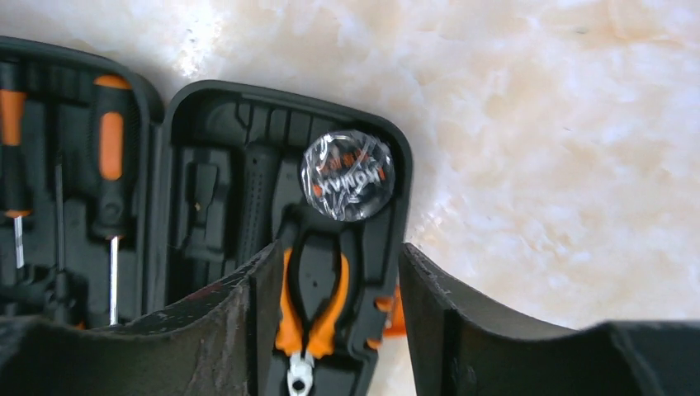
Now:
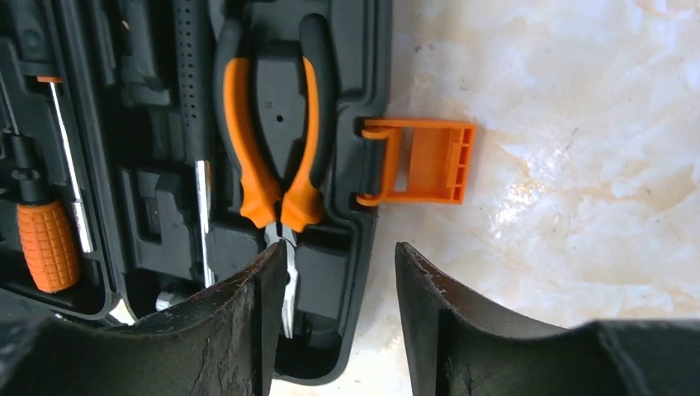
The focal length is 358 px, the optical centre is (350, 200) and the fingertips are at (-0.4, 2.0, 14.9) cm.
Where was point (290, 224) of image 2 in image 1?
[313, 352]
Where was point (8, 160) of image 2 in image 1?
[48, 290]
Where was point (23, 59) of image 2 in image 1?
[97, 222]
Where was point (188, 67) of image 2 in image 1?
[251, 233]
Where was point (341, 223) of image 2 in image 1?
[356, 357]
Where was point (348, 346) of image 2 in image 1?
out of view
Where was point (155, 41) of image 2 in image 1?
[225, 224]
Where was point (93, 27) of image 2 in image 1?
[177, 212]
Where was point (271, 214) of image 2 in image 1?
[299, 346]
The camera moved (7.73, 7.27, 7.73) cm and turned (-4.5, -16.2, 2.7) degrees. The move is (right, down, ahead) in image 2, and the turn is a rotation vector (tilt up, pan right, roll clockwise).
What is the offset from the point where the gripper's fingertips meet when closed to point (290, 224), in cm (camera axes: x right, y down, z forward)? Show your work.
Same point in image 1: (313, 352)
Lens distortion: small
With the camera's turn undone = (313, 352) rotated by (4.5, 16.2, -2.7) degrees = (421, 321)
Disparity in x = 421 - 290 = 131 px
Pixels from centre = 421 - 350 = 71 px
Depth = (focal length × move right - pixels from centre × move ahead) / disparity = (358 × 7.73 - 71 × 7.73) / 131 = (2767.34 - 548.83) / 131 = 2218.51 / 131 = 16.9 cm
Right of the camera = (x - centre x) × depth / focal length = (290 - 350) × 16.9 / 358 = -2.8 cm
Down from the camera = (y - centre y) × depth / focal length = (224 - 200) × 16.9 / 358 = 1.1 cm
Offset = (right, down, depth) - fingertips = (-2.8, 1.1, 16.9) - (-0.4, 2.0, 14.9) = (-2.4, -0.9, 2.0) cm
Between the fingers? no
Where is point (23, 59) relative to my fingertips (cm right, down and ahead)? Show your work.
Same point in image 1: (97, 222)
Lens distortion: small
With the camera's turn undone = (97, 222) rotated by (4.5, 16.2, -2.7) degrees = (227, 201)
Disparity in x = 227 - 23 = 204 px
Pixels from centre = 227 - 350 = -123 px
Depth = (focal length × move right - pixels from centre × move ahead) / disparity = (358 × 7.73 - (-123) × 7.73) / 204 = (2767.34 - (-950.79)) / 204 = 3718.13 / 204 = 18.2 cm
Right of the camera ≈ -16.8 cm
Down from the camera ≈ -7.2 cm
Offset = (right, down, depth) - fingertips = (-16.8, -7.2, 18.2) - (-0.4, 2.0, 14.9) = (-16.4, -9.2, 3.3) cm
Between the fingers? no
